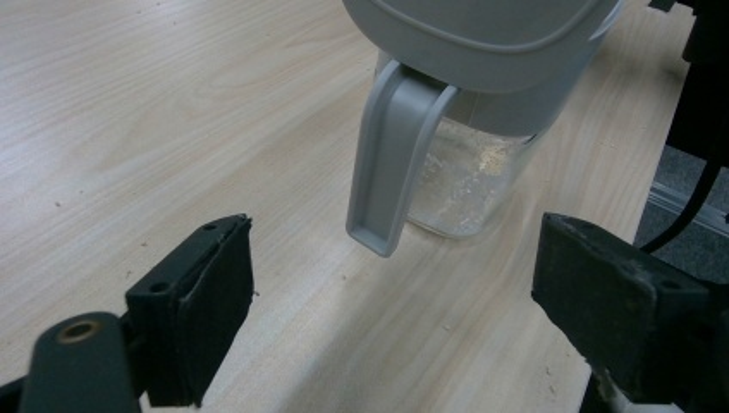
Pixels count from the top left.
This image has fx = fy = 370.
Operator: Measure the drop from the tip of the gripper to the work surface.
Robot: I'd estimate 2 in.
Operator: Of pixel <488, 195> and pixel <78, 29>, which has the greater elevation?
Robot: It's pixel <488, 195>.
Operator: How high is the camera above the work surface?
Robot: The camera is at 6 in.
